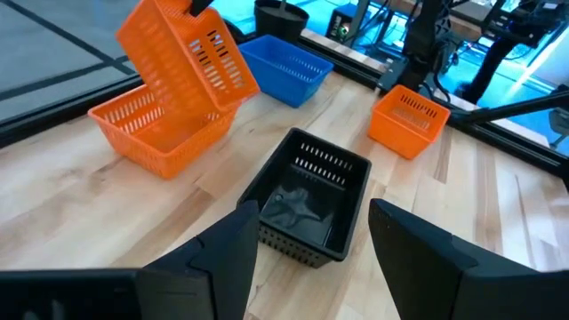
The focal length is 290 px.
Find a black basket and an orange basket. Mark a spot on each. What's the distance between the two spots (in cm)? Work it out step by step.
Black basket: pixel (307, 187), depth ≈ 38.2 cm
Orange basket: pixel (410, 118), depth ≈ 59.0 cm
Difference in the image plane ≈ 25.8 cm
Depth difference = 59.0 − 38.2 = 20.8 cm
Total distance = √(difference in the image plane² + depth difference²) = √(25.8² + 20.8²) = 33.1 cm
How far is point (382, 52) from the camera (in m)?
2.598
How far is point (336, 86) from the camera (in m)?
0.630
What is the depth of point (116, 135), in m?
0.320
